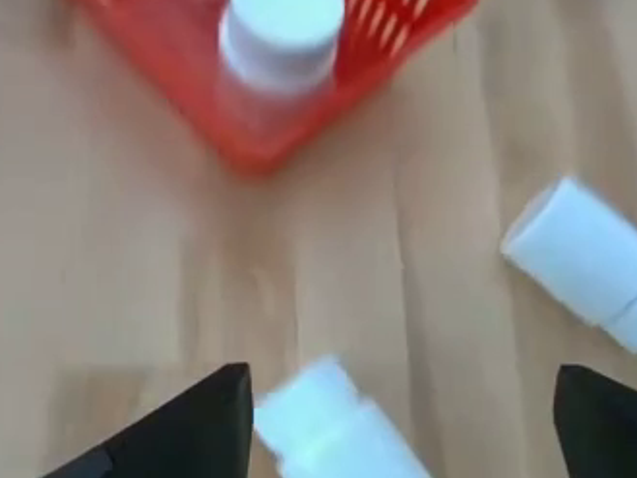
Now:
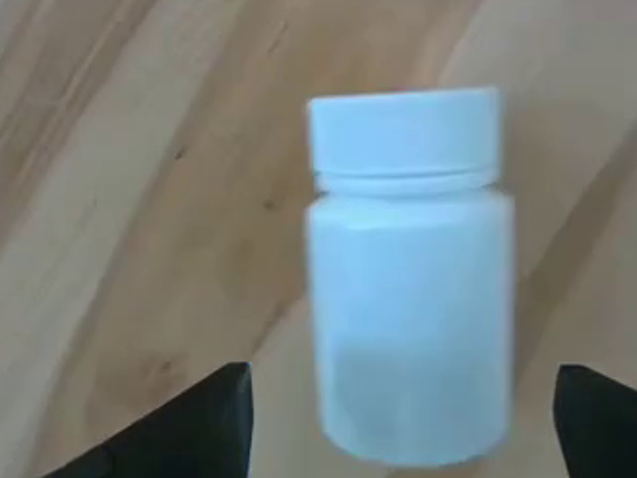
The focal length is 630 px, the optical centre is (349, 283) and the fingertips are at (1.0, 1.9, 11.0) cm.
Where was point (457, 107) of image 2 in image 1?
[320, 373]
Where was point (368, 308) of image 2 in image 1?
out of view
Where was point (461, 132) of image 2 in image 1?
[327, 380]
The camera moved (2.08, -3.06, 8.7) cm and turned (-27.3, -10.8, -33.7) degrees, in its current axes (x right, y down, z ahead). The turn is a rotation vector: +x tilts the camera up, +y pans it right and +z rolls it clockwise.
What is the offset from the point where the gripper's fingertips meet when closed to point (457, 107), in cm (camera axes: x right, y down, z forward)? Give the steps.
Match in image 1: (320, 373)
Lens distortion: small, but the parallax is too slight for a reliable depth
Depth by eye ≈ 10.6 cm
Right of the camera = (x − centre x) × depth ÷ focal length = (457 − 349) × 10.6 ÷ 630 = 1.8 cm
Down from the camera = (y − centre y) × depth ÷ focal length = (107 − 283) × 10.6 ÷ 630 = -3.0 cm
From the fingertips = (right, down, depth) − fingertips = (1.8, -3.0, 10.6) − (1.0, 1.9, 11.0) = (0.8, -4.9, -0.4) cm
Between the fingers? no
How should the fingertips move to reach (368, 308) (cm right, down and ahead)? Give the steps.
Match in image 1: out of view, so can't triangulate
Depth by eye ≈ 11.3 cm
Right of the camera = (x − centre x) × depth ÷ focal length = (368 − 349) × 11.3 ÷ 630 = 0.3 cm
Down from the camera = (y − centre y) × depth ÷ focal length = (308 − 283) × 11.3 ÷ 630 = 0.4 cm
From the fingertips = (right, down, depth) − fingertips = (0.3, 0.4, 11.3) − (1.0, 1.9, 11.0) = (-0.7, -1.5, 0.3) cm
Between the fingers? maybe
